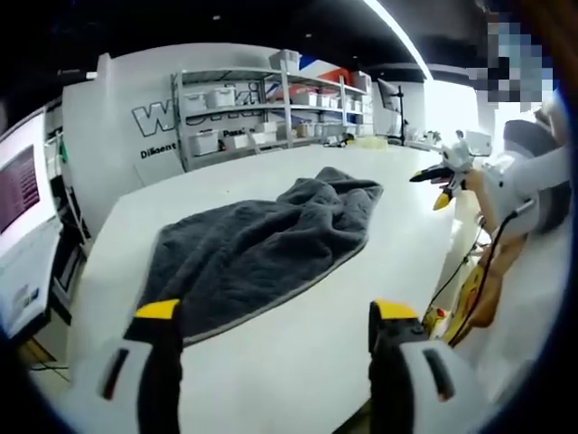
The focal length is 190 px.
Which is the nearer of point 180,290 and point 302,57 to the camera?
point 180,290

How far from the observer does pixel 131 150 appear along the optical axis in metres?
1.910

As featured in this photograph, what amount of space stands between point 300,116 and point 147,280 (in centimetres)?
415.3

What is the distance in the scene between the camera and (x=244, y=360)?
14.9 cm

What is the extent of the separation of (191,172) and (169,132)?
6.361ft

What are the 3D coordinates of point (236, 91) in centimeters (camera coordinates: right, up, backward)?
(-83.7, 213.2, -269.2)

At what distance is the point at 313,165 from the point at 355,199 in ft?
1.633

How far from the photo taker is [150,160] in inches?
50.13

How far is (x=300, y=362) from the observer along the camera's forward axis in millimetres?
145

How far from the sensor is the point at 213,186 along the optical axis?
2.227 feet

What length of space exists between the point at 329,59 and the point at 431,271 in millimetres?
5358

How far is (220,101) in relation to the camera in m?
1.926

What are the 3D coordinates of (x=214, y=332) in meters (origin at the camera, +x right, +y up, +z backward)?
(-0.079, -0.132, -0.174)

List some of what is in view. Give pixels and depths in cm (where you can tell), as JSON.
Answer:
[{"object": "table stand metal shelves", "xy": [271, 103]}, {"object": "white table", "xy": [299, 363], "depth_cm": 14.4}, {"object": "dark grey towel", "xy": [257, 249], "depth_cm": 29.5}]

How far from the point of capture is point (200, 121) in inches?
98.26

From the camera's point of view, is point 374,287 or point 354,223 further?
point 354,223

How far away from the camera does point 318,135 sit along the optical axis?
3442 mm

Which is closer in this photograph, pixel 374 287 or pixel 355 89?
pixel 374 287
